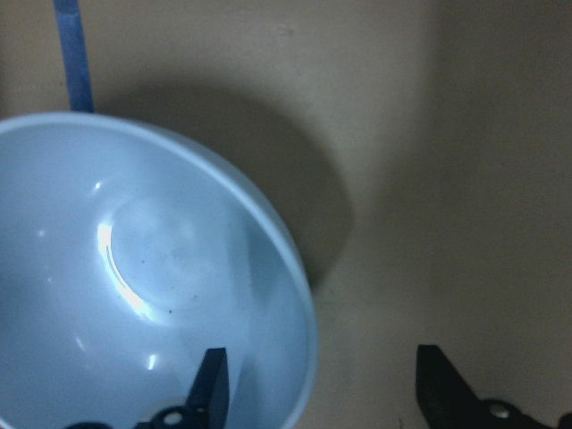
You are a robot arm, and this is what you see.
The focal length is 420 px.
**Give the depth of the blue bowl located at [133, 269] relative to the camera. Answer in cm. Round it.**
Around 19 cm.

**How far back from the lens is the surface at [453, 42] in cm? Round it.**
It's about 14 cm away.

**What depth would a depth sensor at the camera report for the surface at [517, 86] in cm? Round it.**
15 cm, roughly.

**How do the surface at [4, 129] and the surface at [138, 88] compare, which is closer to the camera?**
The surface at [4, 129], it seems.

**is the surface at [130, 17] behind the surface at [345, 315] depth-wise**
no

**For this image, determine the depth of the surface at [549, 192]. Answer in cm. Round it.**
Somewhere near 16 cm.

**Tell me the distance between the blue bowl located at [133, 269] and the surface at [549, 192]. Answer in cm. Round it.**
The distance is about 18 cm.

